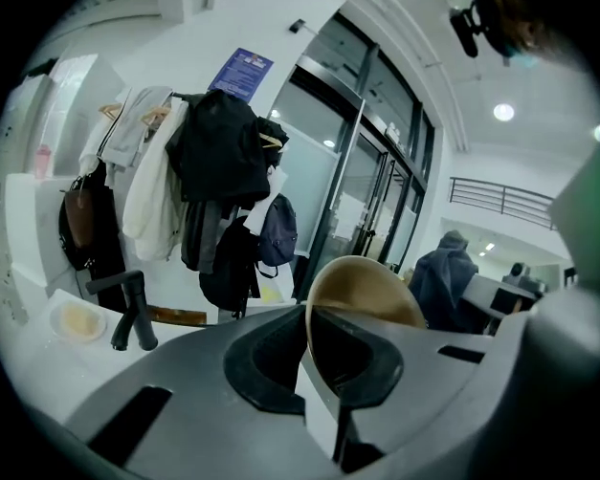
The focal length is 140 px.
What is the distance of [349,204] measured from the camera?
171.5cm

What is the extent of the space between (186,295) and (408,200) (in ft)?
11.573

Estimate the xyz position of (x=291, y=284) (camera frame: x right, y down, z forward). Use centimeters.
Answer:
(-5.5, 28.3, 89.8)

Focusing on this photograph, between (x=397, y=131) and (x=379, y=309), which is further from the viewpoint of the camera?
(x=397, y=131)

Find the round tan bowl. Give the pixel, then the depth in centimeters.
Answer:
(365,291), 13.1 centimeters

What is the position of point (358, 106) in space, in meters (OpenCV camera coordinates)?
(0.676, -1.580, 1.253)

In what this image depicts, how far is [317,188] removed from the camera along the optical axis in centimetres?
149.6

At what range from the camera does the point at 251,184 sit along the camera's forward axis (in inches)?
20.75

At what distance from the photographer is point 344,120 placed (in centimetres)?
144.1

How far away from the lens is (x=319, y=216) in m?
1.605

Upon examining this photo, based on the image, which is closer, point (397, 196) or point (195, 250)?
point (195, 250)

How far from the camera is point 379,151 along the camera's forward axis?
1.704 metres

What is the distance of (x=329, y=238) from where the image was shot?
173.7 centimetres

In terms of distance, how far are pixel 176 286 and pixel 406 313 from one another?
4.122ft

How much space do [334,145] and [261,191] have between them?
1.418 metres

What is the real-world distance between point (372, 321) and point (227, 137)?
2.143 ft

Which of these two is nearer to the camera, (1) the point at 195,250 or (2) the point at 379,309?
(2) the point at 379,309

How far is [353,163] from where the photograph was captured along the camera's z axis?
1580 mm
